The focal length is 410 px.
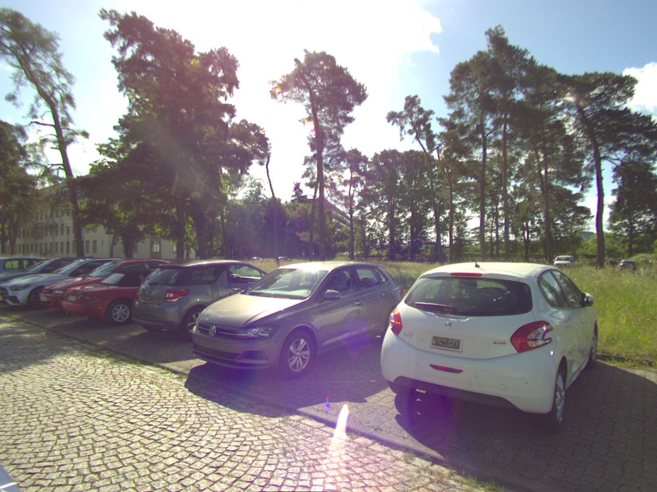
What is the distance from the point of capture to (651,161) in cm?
3940

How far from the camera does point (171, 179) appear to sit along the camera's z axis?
19696 millimetres

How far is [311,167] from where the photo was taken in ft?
207

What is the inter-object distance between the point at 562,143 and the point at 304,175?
3478cm

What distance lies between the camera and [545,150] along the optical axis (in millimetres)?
39836

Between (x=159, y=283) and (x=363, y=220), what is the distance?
51.1 m

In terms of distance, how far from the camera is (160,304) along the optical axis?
706 cm

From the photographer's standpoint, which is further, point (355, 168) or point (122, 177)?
point (355, 168)

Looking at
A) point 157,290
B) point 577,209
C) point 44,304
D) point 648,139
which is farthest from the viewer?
point 577,209

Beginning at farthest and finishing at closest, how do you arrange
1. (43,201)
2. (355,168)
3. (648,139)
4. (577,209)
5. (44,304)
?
(355,168), (577,209), (648,139), (43,201), (44,304)

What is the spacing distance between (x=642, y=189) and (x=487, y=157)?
1310cm

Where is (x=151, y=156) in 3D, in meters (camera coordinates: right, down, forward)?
(-9.59, -4.69, 21.50)

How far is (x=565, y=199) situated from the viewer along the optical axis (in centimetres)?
4949

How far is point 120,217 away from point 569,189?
48.6m

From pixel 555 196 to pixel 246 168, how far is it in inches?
1580

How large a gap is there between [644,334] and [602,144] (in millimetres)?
45130

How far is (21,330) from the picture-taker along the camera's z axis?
26.4 ft

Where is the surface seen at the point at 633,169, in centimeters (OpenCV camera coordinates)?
(2774, -678, 3954)

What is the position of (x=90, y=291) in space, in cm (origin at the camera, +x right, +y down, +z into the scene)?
(-512, 95, 848)

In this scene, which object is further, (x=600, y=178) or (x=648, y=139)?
(x=600, y=178)

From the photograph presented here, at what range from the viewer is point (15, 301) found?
1110 centimetres

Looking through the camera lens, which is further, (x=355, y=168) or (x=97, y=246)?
(x=97, y=246)

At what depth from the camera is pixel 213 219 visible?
21.3 meters
